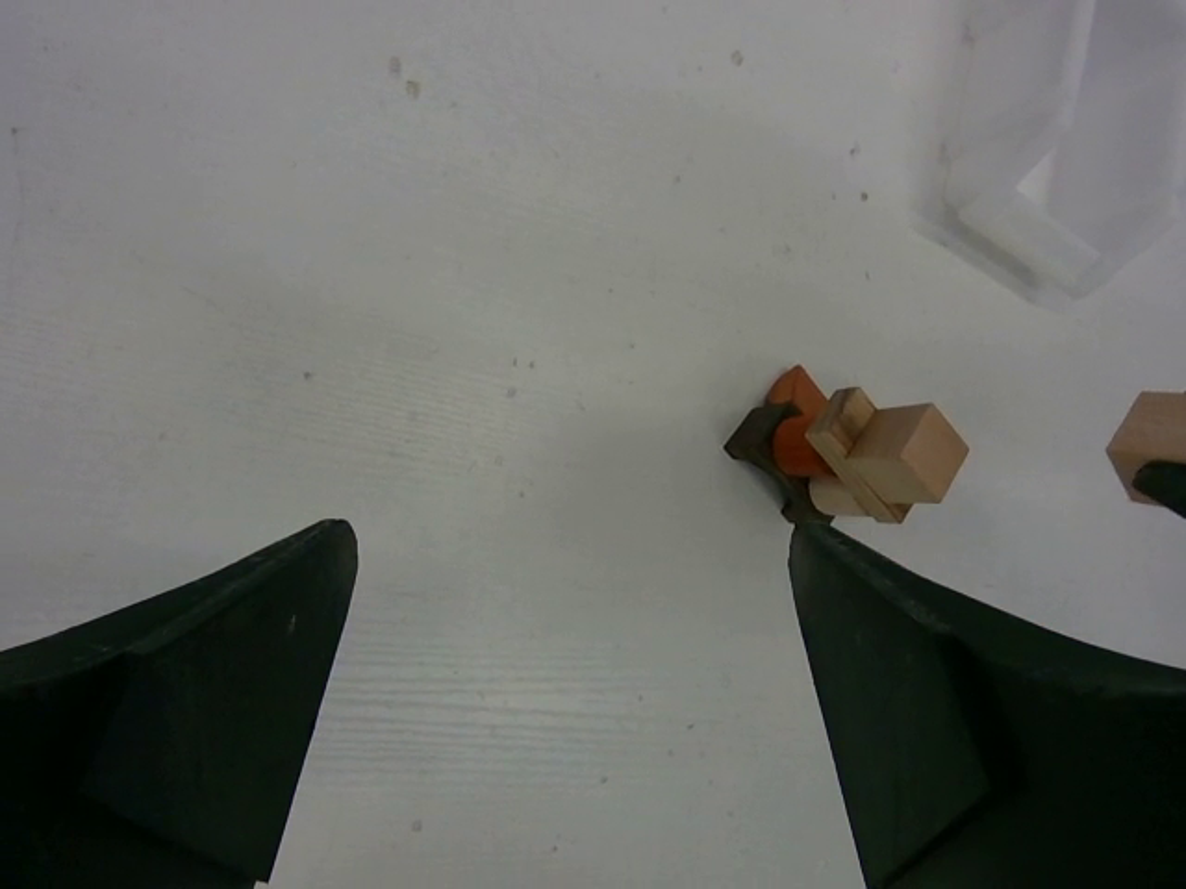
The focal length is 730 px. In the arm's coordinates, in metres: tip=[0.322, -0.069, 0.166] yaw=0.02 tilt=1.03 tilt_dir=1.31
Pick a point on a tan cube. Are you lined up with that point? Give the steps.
Tan cube: at (912, 452)
Spot straight below the gripper: (411, 554)
Offset right in the image: about 0.177 m
Offset up in the image: about 0.040 m
Image right, in the arm's axes = (cos(yaw), sin(yaw)) = (cos(0.02), sin(0.02)) = (1.000, 0.020)
Image up, in the arm's axes = (-sin(yaw), cos(yaw)) = (-0.020, 1.000)
Move = offset right * image right + offset up * image up = 0.177 * (1.000, 0.020) + 0.040 * (-0.020, 1.000) = (0.176, 0.044) m
New position = tip + move = (0.322, -0.069) + (0.176, 0.044) = (0.498, -0.025) m
Distance to move = sqrt(0.176^2 + 0.044^2) = 0.181 m
Lined up (within 0.02 m)? 0.181 >= 0.02, so no
